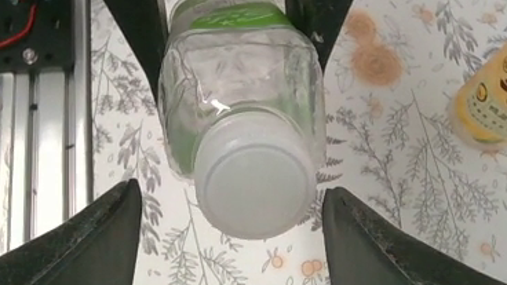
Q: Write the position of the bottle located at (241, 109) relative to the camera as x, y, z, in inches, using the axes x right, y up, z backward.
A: [0.1, 0.2, -6.2]
